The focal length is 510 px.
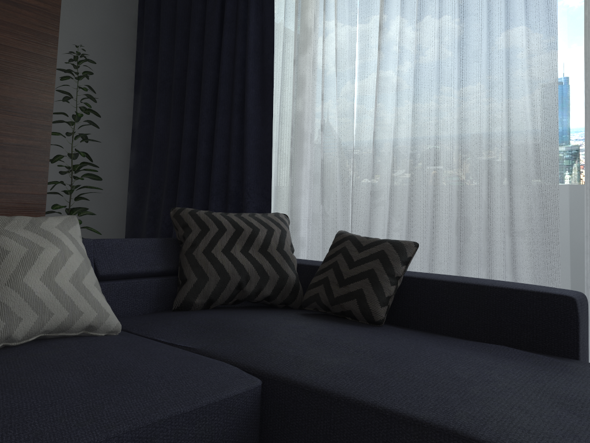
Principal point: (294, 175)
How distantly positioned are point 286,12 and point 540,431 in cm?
296

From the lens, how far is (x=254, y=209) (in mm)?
3408

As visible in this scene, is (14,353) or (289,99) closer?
(14,353)

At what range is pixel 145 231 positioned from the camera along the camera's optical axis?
411cm

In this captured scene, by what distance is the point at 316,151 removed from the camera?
3217 mm

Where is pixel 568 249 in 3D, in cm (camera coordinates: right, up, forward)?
(127, -34, 237)

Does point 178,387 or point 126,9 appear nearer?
point 178,387

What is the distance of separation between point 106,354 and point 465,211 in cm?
182

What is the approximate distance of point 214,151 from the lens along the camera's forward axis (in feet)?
11.9

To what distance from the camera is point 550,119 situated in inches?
93.2

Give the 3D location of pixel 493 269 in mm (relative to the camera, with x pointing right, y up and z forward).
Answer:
(961, -453, 2465)

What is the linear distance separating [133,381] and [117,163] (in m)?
3.29

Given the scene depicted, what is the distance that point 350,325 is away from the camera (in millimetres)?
1895

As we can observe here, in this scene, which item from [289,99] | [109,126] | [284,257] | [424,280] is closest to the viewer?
[424,280]

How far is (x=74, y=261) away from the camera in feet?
5.46

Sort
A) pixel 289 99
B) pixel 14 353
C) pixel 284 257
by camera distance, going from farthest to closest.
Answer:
1. pixel 289 99
2. pixel 284 257
3. pixel 14 353

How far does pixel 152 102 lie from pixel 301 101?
1559 mm

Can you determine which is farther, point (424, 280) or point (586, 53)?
point (586, 53)

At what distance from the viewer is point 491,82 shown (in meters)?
2.54

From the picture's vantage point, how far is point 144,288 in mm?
2078

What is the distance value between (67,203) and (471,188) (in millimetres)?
2978

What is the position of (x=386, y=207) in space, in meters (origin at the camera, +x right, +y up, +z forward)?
(0.52, -0.18, 2.90)

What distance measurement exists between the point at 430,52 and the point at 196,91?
73.3 inches
